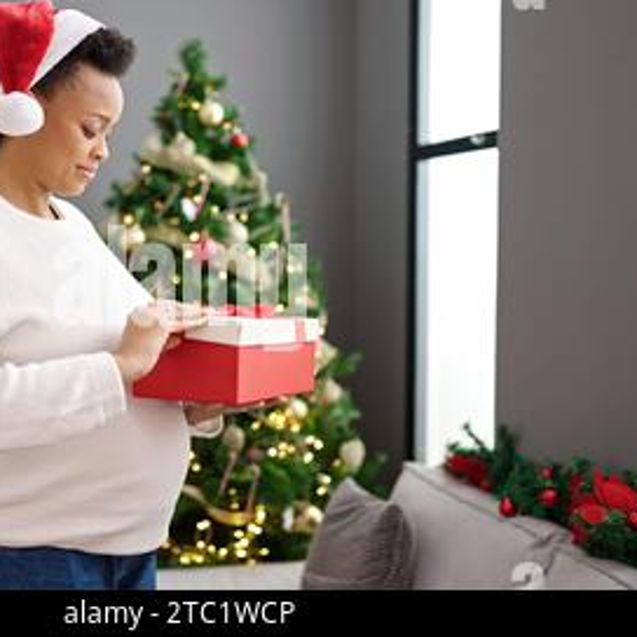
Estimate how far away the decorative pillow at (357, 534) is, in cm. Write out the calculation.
Endpoints: (301, 573), (413, 573)
Actual span ≈ 23.2 cm
Apparent span = 413 - 301 = 112 px
Focal length ≈ 1140 px
Depth = focal length × actual span / apparent span = 1140 × 23.2 / 112 = 236.1 cm
